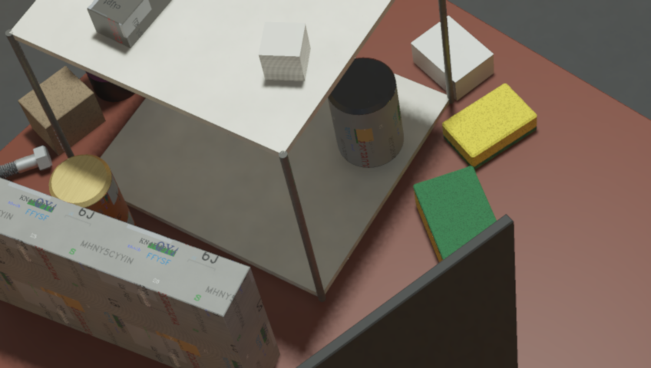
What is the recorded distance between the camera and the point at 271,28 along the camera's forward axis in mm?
1307

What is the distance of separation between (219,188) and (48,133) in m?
0.20

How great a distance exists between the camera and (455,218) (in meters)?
1.50

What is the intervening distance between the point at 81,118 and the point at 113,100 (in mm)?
57

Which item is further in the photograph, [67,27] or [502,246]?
[67,27]

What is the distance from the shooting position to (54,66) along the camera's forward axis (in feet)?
8.97

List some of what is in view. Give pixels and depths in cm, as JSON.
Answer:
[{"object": "sponge", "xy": [453, 209], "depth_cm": 150.5}, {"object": "block", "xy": [463, 57], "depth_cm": 161.0}]

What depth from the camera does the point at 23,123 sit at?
267.1 centimetres

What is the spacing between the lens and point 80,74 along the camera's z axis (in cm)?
271.5

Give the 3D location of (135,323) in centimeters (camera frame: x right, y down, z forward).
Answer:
(-18.8, 13.8, 142.4)

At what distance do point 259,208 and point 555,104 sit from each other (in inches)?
13.72

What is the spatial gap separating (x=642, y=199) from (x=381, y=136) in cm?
28.3

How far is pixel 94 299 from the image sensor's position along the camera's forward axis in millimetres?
1418

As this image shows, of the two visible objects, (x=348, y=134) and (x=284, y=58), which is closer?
(x=284, y=58)

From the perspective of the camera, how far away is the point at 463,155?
1.57 m

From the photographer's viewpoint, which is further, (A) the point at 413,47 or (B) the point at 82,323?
(A) the point at 413,47

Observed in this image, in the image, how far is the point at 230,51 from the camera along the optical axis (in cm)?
134.7

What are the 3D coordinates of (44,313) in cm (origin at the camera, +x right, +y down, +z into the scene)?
(-29.8, 13.7, 152.8)
